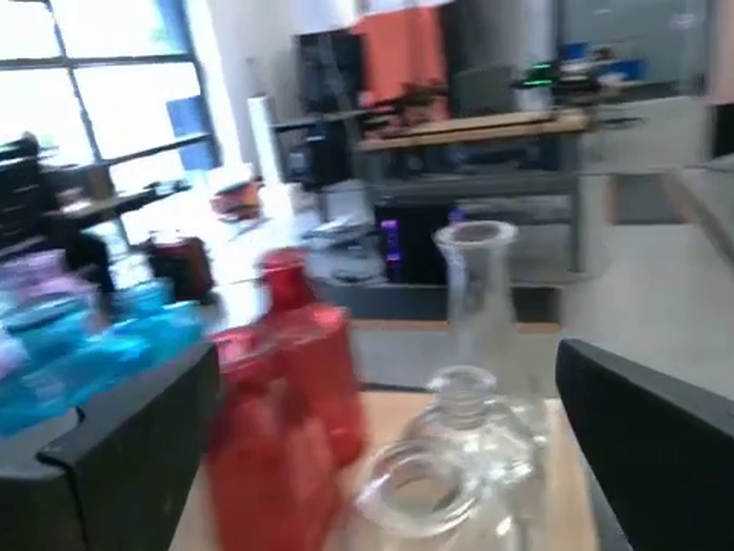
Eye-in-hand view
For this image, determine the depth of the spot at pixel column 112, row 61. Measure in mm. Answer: 3871 mm.
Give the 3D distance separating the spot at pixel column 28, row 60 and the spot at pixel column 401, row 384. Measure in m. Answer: 3.436 m.
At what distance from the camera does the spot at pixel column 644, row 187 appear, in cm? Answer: 413.1 cm.
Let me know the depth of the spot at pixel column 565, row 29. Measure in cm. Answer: 489.9 cm.
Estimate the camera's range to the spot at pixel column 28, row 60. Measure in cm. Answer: 333.5 cm.
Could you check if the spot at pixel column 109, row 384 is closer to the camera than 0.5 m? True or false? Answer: True.
